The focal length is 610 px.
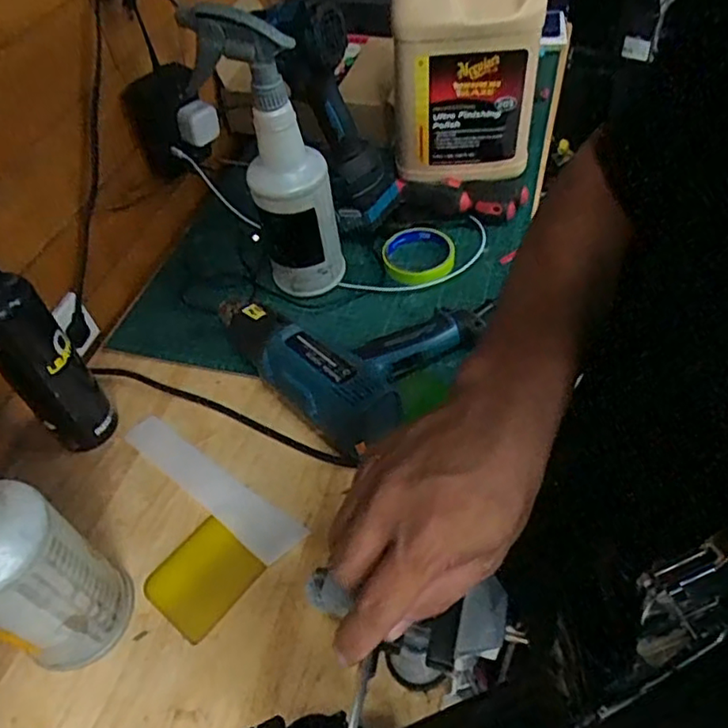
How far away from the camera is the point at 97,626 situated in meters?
0.460

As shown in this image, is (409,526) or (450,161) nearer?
(409,526)

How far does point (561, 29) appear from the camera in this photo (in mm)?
1038

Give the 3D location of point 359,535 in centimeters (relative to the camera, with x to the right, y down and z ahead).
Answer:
(-0.2, 7.8, 28.0)

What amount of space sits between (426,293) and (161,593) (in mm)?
412

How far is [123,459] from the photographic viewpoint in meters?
0.606

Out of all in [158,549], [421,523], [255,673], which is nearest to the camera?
[421,523]

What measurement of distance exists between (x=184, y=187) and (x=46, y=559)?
0.559 metres

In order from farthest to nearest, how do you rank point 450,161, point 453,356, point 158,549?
1. point 450,161
2. point 453,356
3. point 158,549

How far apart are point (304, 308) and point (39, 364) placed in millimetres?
279

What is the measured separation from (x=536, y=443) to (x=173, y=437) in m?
0.423

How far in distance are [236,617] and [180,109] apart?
581 mm

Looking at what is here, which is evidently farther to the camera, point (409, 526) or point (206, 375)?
point (206, 375)

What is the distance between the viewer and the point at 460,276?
0.715 meters

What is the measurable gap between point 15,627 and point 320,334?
385mm

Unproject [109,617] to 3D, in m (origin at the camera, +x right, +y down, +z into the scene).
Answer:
(-0.195, 0.195, 0.473)

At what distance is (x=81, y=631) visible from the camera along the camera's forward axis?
44.6 cm

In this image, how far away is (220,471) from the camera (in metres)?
0.588

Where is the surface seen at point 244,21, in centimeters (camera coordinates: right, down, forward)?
(-10.1, -28.8, 51.4)

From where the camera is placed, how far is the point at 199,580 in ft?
1.698

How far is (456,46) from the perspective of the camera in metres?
0.689

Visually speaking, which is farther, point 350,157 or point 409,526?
point 350,157

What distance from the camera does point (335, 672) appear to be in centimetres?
46.8
